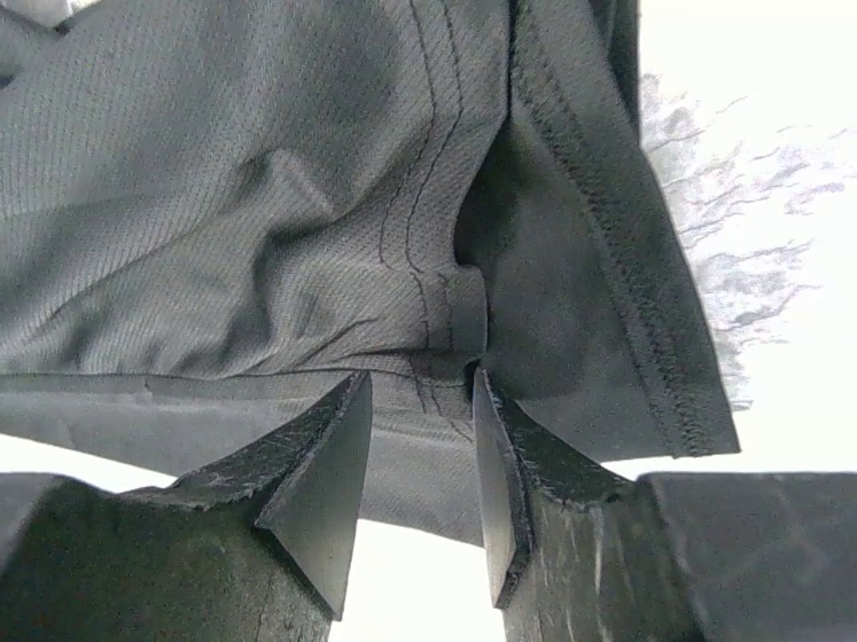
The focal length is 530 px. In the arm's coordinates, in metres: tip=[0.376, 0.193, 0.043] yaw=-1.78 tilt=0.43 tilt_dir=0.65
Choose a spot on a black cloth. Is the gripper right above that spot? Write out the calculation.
Black cloth: at (267, 201)
Spot straight below the gripper: (440, 348)
Gap right in the picture ≈ -0.045 m
Gap up in the picture ≈ 0.047 m
Picture right, in the arm's axes = (cos(yaw), sin(yaw)) = (cos(-1.78), sin(-1.78)) = (-0.208, -0.978)
Picture up, in the arm's axes = (-sin(yaw), cos(yaw)) = (0.978, -0.208)
Move = gap right * picture right + gap up * picture up = -0.045 * (-0.208, -0.978) + 0.047 * (0.978, -0.208) = (0.055, 0.034) m
Target = tip + move = (0.376, 0.193) + (0.055, 0.034) = (0.431, 0.227) m
Length of the move = sqrt(0.055^2 + 0.034^2) = 0.065 m
Lined up (within 0.02 m)? 0.065 >= 0.02, so no
